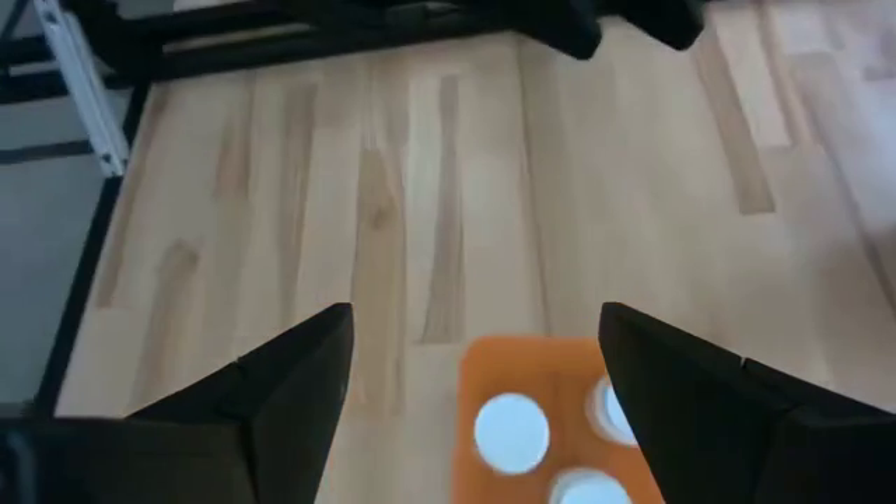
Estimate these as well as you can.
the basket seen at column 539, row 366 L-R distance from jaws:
right by 0.051 m
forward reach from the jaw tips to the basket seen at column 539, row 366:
0.159 m
